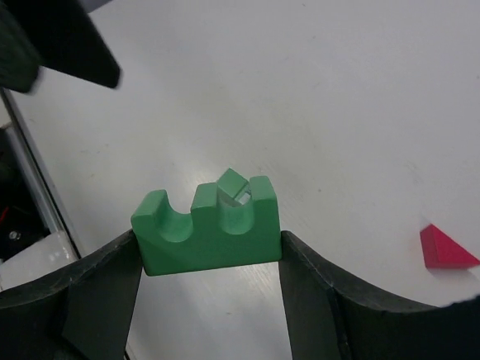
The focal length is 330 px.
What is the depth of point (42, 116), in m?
0.490
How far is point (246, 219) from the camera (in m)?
0.139
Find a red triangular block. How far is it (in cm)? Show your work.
Location: (442, 252)
Endpoints: (434, 268), (454, 242)
Apparent span = √((454 − 434)² + (268 − 242)²) = 33 px
Actual span ≈ 3.3 cm
Depth = focal length × actual span ÷ apparent span = 330 × 3.3 ÷ 33 = 33.0 cm
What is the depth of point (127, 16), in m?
0.553
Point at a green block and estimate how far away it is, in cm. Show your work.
Location: (220, 234)
Endpoints: (136, 235), (277, 217)
Apparent span = √((277 − 136)² + (235 − 217)²) = 142 px
Actual span ≈ 5.8 cm
Depth = focal length × actual span ÷ apparent span = 330 × 5.8 ÷ 142 = 13.5 cm
